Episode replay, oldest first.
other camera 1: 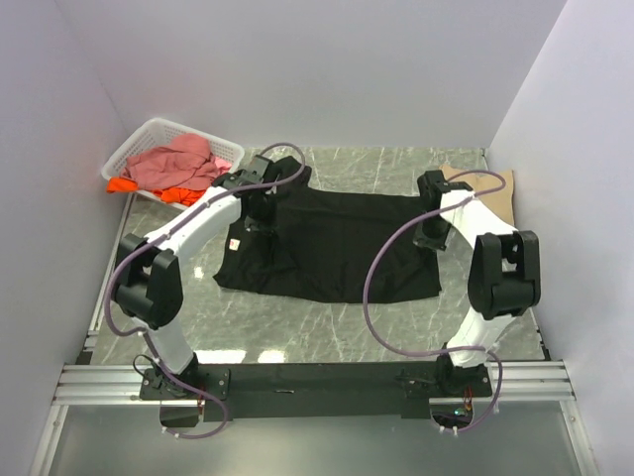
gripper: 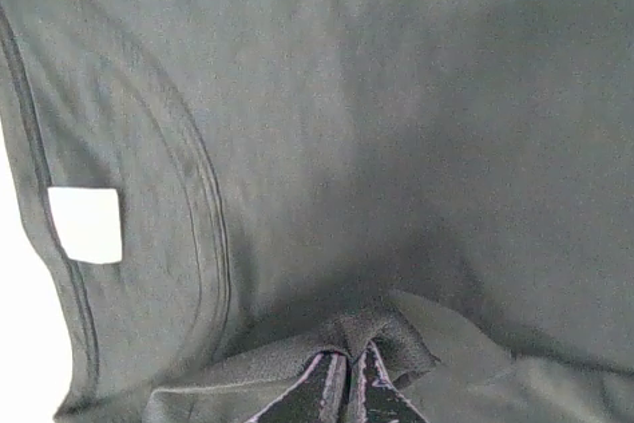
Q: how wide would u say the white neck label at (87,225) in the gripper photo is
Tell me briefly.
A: roughly 1.1 in
